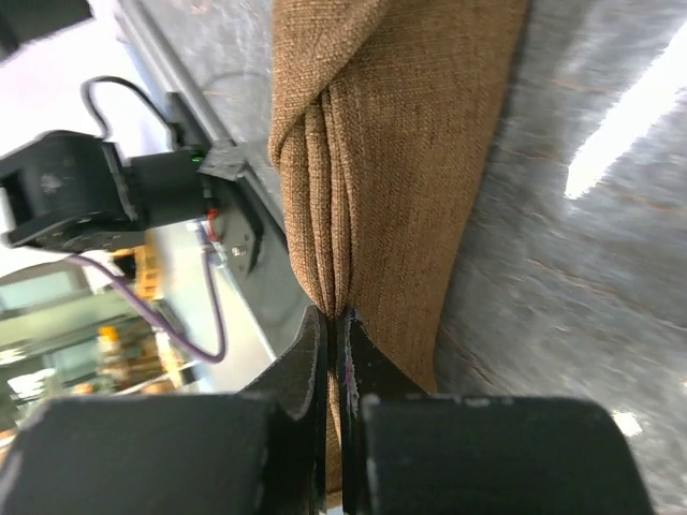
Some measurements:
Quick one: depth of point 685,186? Roughly 10.5 cm.
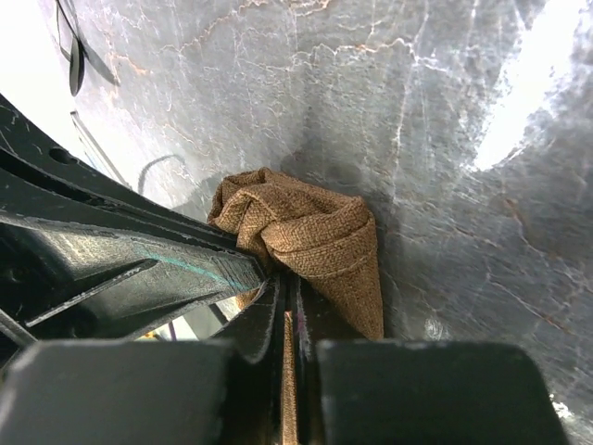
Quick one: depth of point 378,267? Roughly 12.0 cm.
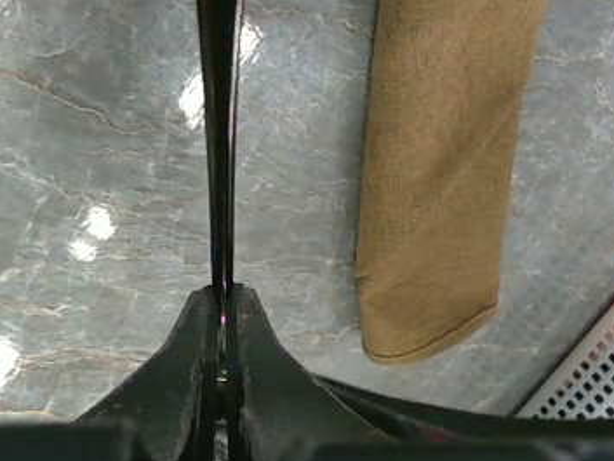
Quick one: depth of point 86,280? Roughly 28.3 cm.
